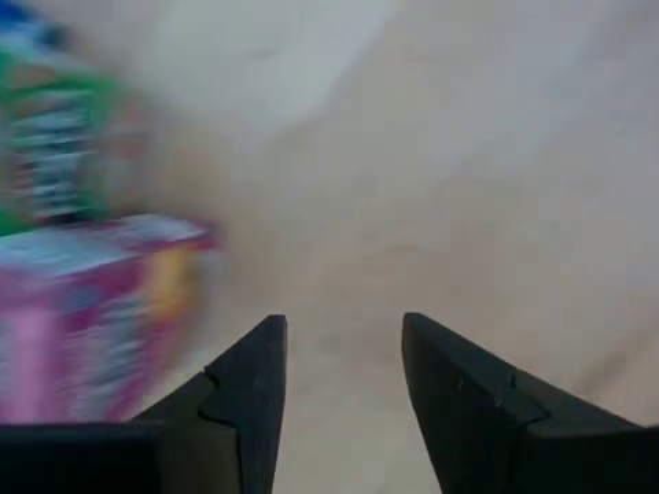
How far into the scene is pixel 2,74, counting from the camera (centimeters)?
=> 13.0 centimeters.
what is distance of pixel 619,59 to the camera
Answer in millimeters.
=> 204 millimeters.
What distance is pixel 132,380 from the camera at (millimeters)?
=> 171 millimeters.
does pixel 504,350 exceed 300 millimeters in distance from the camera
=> No.
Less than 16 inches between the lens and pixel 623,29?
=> Yes.
